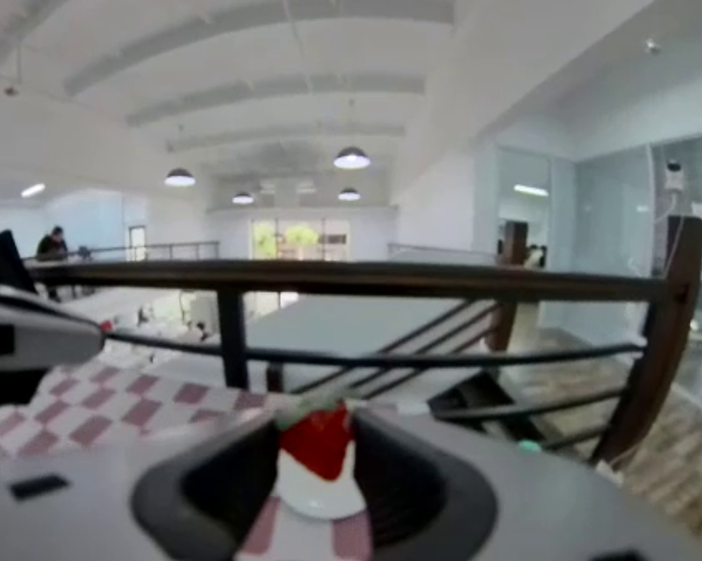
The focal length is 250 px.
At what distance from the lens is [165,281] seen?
0.505 meters

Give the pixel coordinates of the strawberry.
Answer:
[321,448]

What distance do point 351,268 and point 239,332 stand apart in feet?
1.011

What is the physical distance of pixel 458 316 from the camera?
210.4 cm

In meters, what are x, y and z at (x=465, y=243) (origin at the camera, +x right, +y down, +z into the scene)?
(1.525, -0.497, 3.229)

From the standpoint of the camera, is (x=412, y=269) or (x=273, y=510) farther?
(x=412, y=269)

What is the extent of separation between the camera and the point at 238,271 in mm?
508

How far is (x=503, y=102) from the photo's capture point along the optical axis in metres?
1.652

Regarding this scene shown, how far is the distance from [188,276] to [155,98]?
5.099 m

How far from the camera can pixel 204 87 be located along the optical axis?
3.152 metres

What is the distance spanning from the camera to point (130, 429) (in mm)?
304

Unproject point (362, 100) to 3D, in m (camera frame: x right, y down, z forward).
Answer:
(0.274, -3.083, 3.809)

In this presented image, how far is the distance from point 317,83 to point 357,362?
4.420 meters

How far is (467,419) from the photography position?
60.0 centimetres

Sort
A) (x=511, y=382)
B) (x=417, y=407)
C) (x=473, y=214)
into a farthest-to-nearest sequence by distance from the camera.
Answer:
1. (x=473, y=214)
2. (x=511, y=382)
3. (x=417, y=407)

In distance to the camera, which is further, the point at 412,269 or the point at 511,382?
the point at 511,382

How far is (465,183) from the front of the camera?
3.090 meters

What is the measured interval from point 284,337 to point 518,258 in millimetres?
2112
